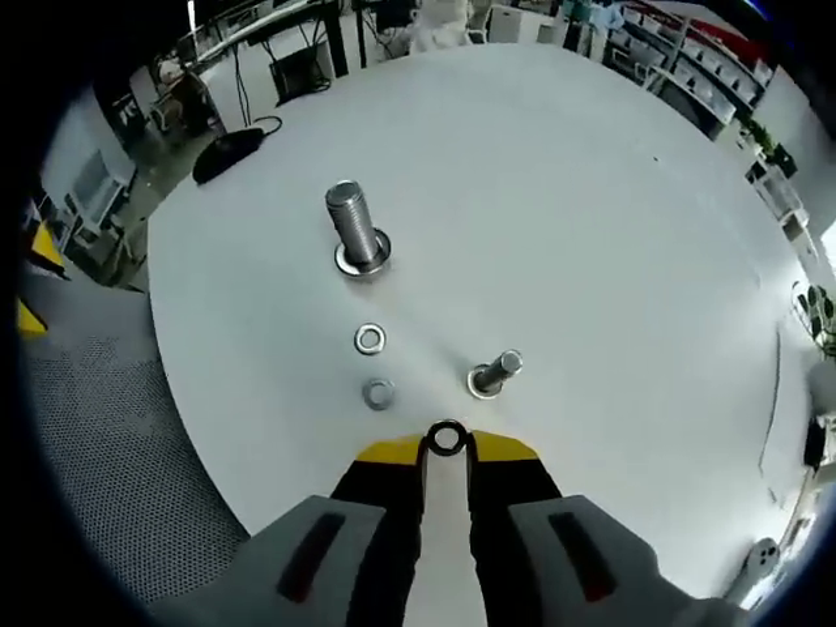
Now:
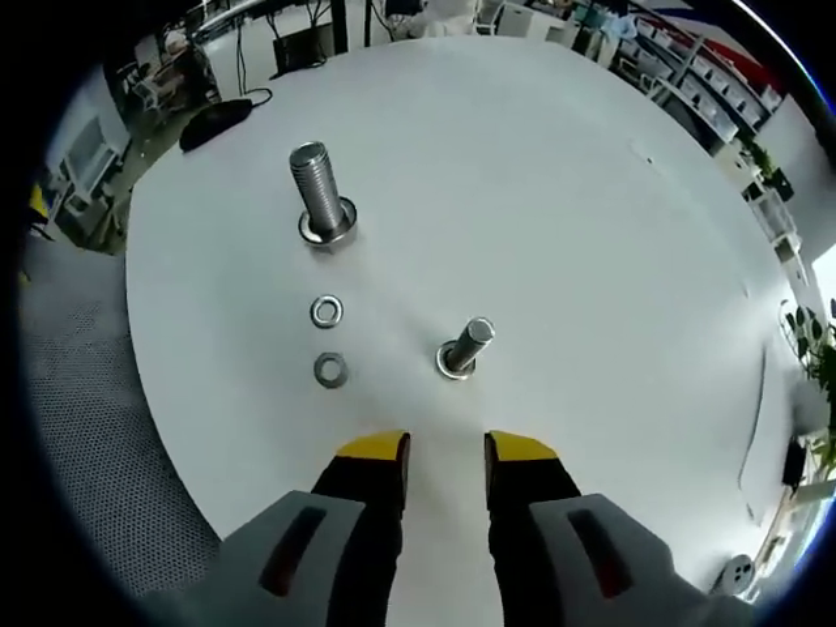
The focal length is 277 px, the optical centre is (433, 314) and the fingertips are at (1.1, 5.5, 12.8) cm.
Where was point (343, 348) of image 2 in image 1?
[387, 373]
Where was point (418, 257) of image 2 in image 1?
[448, 282]
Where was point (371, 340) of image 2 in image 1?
[411, 365]
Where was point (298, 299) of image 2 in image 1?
[339, 328]
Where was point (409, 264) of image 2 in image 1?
[440, 289]
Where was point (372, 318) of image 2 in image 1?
[412, 343]
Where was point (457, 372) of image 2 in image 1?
[487, 393]
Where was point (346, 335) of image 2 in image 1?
[389, 360]
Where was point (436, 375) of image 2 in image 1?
[468, 396]
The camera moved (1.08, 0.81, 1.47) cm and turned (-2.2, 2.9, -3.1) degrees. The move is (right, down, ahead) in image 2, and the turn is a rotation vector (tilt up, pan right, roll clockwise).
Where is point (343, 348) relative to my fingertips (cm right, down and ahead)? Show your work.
Same point in image 1: (387, 373)
Lens distortion: too large to triangulate
Estimated depth: about 14.0 cm
Right of the camera: about -4.8 cm
Down from the camera: about 1.8 cm
Offset = (right, down, depth) - fingertips = (-4.8, 1.8, 14.0) - (1.1, 5.5, 12.8) = (-5.9, -3.7, 1.2) cm
Between the fingers? no
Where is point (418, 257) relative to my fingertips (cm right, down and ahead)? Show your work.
Same point in image 1: (448, 282)
Lens distortion: small
With the camera's turn undone = (448, 282) rotated by (2.2, -2.9, 3.1) degrees = (436, 272)
Disparity in x = 436 - 418 = 18 px
Pixels from centre = 436 - 433 = 3 px
Depth = (focal length * move right - pixels from centre * move ahead) / disparity = (277 * 1.08 - 3 * 1.47) / 18 = (299.16 - 4.41) / 18 = 294.75 / 18 = 16.4 cm
Right of the camera = (x - centre x) * depth / focal length = (418 - 433) * 16.4 / 277 = -0.9 cm
Down from the camera = (y - centre y) * depth / focal length = (257 - 314) * 16.4 / 277 = -3.4 cm
Offset = (right, down, depth) - fingertips = (-0.9, -3.4, 16.4) - (1.1, 5.5, 12.8) = (-2.0, -8.9, 3.6) cm
Between the fingers? no
